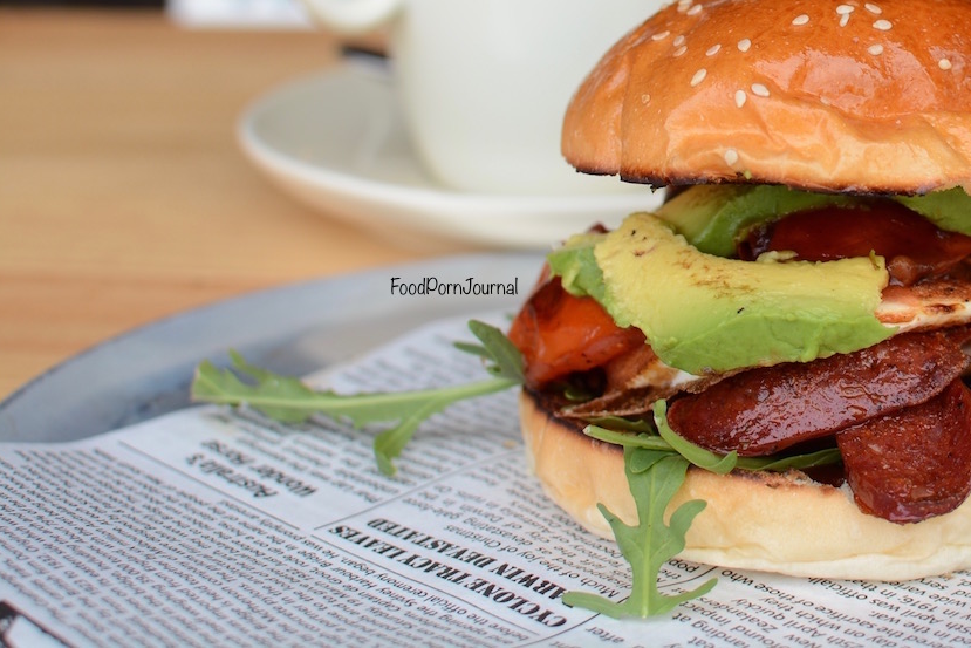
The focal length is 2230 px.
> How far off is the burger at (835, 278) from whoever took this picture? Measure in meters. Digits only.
0.389
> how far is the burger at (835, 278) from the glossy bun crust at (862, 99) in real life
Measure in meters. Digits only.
0.032
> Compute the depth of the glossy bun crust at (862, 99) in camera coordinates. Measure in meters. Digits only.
0.390
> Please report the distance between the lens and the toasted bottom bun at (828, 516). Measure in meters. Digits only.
0.387
